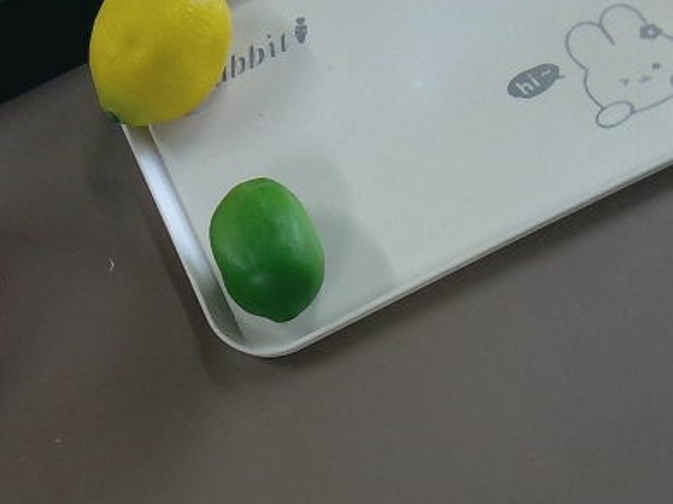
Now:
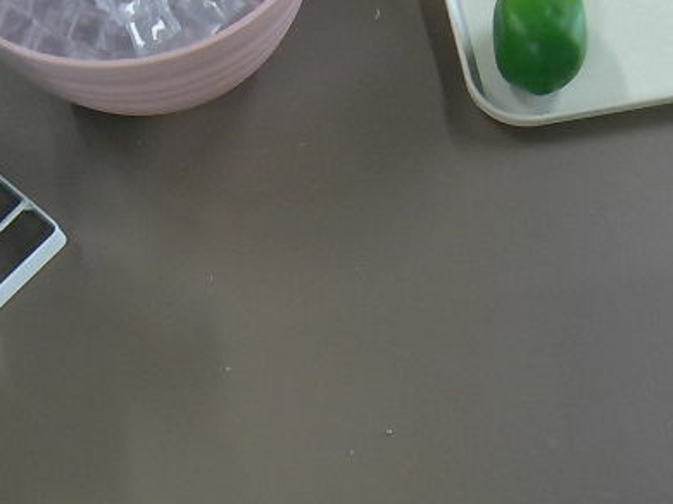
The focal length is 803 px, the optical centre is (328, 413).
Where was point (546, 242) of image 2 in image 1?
[341, 480]
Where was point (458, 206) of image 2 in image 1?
[237, 464]
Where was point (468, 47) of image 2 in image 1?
[212, 284]
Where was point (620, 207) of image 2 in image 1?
[416, 415]
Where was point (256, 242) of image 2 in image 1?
out of view
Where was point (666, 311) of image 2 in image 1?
out of view
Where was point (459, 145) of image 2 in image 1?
[225, 392]
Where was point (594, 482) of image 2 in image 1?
out of view
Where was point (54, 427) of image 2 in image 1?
out of view
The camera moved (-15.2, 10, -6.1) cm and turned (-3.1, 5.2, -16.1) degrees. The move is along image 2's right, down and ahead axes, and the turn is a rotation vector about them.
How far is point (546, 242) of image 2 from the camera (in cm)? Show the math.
Same point in image 1: (341, 480)
Lens distortion: small
Corrected for the turn = (341, 480) rotated by (3.1, -5.2, 16.1) degrees = (256, 428)
Parallax in x = 256 - 546 = -290 px
Pixels from centre = 256 - 328 = -72 px
Depth = (focal length * move right - pixels from centre * move ahead) / parallax = (803 * (-15.2) - (-72) * (-6.1)) / (-290) = (-12205.6 - 439.2) / (-290) = -12644.8 / (-290) = 43.6 cm
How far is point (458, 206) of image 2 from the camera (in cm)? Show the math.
Same point in image 1: (237, 464)
Lens distortion: small
Corrected for the turn = (237, 464) rotated by (3.1, -5.2, 16.1) degrees = (159, 384)
Parallax in x = 159 - 458 = -299 px
Pixels from centre = 159 - 328 = -169 px
Depth = (focal length * move right - pixels from centre * move ahead) / parallax = (803 * (-15.2) - (-169) * (-6.1)) / (-299) = (-12205.6 - 1030.9) / (-299) = -13236.5 / (-299) = 44.3 cm
